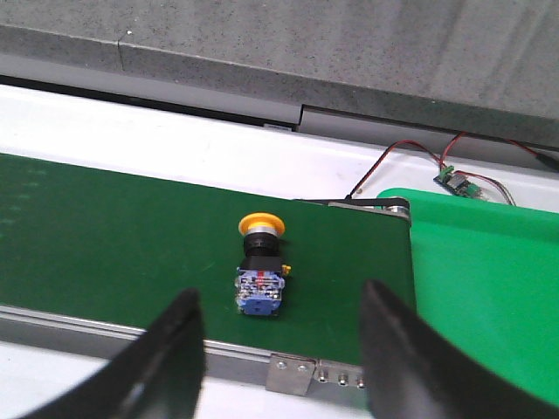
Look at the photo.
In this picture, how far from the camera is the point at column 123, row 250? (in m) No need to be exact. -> 0.35 meters.
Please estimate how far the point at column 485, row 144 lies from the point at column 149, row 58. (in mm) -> 436 millimeters.
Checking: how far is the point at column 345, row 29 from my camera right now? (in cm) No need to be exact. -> 60 centimeters.
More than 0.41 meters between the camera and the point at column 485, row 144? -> Yep.
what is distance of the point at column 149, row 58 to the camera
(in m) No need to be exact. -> 0.52 meters.
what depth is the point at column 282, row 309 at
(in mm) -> 332 millimeters.
